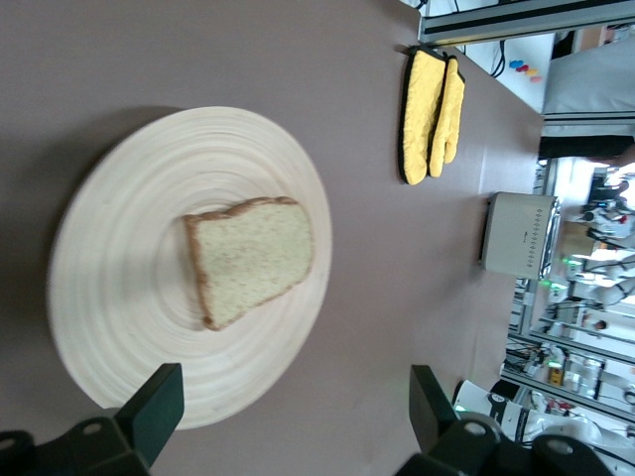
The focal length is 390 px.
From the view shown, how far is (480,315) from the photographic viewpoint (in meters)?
1.342

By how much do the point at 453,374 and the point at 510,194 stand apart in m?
0.578

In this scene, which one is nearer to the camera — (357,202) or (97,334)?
(97,334)

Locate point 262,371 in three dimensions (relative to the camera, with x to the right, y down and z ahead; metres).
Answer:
(-0.068, 0.150, 0.445)

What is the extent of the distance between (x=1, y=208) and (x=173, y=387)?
21.3 centimetres

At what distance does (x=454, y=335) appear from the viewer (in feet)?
3.712

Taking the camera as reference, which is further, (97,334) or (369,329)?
(369,329)

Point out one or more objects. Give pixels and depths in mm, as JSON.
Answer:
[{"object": "toast", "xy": [249, 261], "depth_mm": 405}]

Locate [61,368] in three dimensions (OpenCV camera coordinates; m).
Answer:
(-0.208, 0.101, 0.305)

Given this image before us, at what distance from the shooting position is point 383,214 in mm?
674

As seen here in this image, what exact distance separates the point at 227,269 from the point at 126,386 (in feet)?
0.442

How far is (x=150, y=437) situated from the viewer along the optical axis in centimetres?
12.3

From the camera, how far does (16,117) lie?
0.841ft

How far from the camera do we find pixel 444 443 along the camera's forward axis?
3.90 inches

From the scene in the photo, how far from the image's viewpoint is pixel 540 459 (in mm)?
93

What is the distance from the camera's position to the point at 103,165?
0.276 metres

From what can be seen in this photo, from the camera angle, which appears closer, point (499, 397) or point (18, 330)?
point (18, 330)
